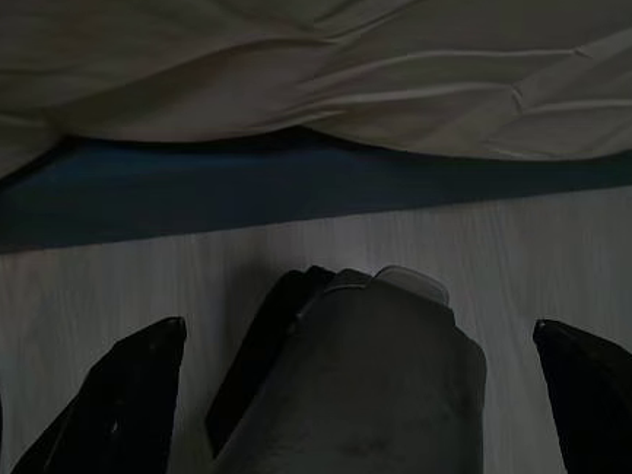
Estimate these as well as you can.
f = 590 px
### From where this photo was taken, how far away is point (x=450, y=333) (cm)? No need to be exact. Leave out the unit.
20

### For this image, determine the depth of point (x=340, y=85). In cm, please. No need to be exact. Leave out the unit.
24

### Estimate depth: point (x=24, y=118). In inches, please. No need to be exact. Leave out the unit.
9

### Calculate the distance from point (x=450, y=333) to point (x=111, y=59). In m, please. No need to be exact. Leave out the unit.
0.15

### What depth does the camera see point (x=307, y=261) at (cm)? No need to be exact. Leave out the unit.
54

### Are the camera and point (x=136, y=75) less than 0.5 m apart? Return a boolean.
True

